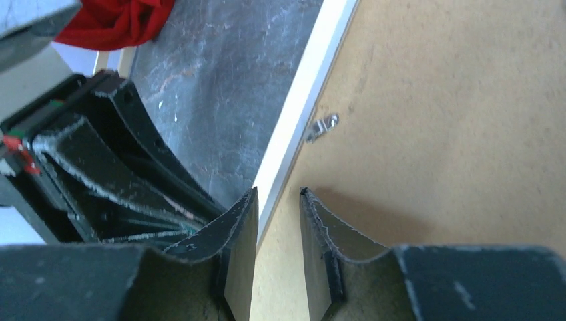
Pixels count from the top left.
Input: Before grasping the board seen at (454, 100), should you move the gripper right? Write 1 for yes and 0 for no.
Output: 1
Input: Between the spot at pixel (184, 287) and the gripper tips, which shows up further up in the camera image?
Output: The gripper tips are further up in the camera image.
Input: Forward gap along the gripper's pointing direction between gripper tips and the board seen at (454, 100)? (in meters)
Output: Roughly 0.007 m ahead of the tips.
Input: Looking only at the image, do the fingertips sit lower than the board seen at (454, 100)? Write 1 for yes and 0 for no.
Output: 1.
